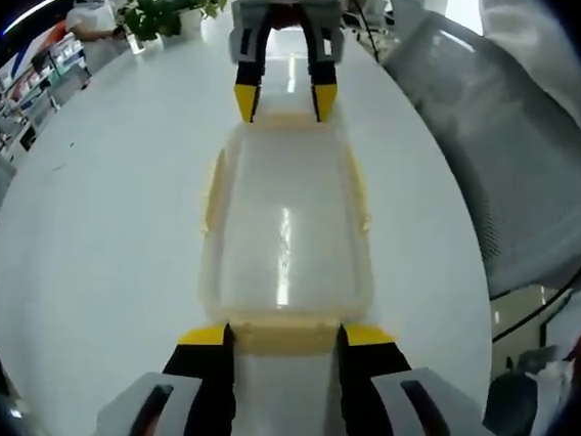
What is the depth value of the spot at x=219, y=156? Roughly is fine. Tell me briefly. 19 centimetres, roughly.
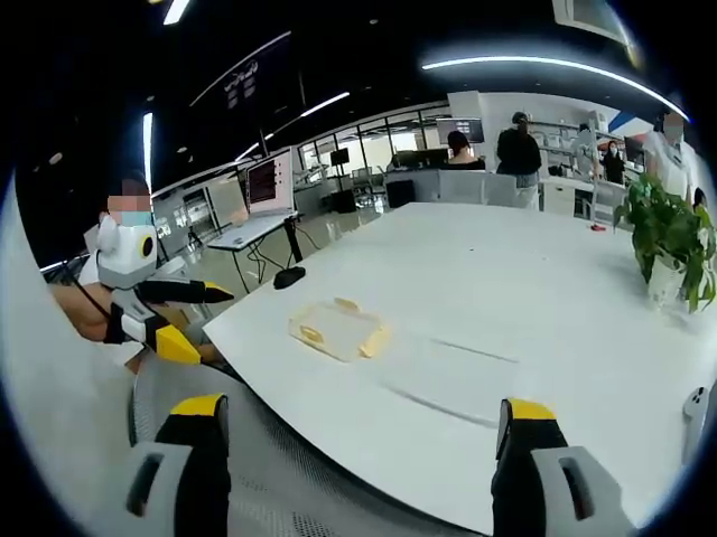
What is the depth value of the spot at x=192, y=186? Roughly is fine. Tell me briefly. 451 centimetres, roughly.
